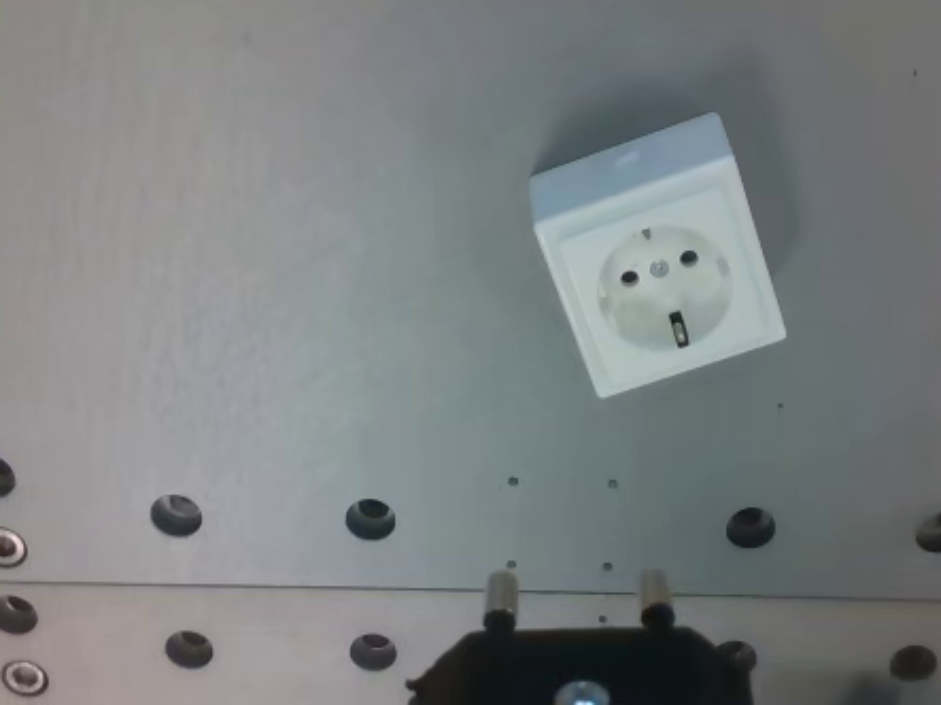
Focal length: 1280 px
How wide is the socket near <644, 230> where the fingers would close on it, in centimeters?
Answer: 5.9
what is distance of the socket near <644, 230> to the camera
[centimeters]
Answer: 37.0
